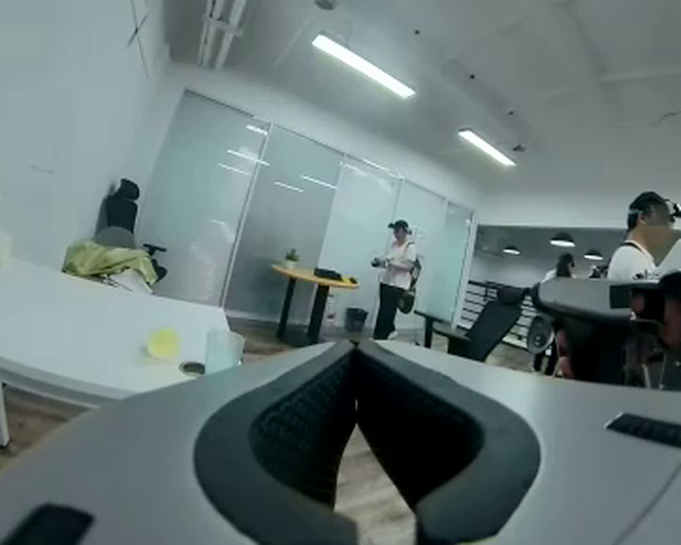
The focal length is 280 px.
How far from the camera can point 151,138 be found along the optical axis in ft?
7.338

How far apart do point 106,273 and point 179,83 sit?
198.8 centimetres

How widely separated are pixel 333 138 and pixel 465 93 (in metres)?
1.797

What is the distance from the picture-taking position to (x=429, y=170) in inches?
160.38

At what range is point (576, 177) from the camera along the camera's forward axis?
3.443m

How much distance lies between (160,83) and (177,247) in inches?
65.35

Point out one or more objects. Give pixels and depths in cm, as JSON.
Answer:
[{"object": "cup", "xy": [224, 346], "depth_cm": 51.0}]

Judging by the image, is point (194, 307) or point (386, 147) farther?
point (386, 147)

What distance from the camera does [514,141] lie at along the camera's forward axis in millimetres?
3681

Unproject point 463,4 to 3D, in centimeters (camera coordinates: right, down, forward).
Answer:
(117.1, -243.9, 175.8)

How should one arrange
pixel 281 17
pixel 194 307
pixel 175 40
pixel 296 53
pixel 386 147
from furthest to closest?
pixel 386 147, pixel 296 53, pixel 281 17, pixel 175 40, pixel 194 307

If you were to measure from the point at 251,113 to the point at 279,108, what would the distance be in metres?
0.343

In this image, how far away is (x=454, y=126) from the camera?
3.751 meters

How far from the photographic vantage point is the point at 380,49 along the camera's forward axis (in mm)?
2475

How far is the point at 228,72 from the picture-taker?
2432 mm

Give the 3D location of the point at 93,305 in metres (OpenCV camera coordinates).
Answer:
(-0.653, 0.120, 0.640)

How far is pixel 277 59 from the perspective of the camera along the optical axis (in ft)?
8.588

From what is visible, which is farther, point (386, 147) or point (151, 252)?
point (386, 147)
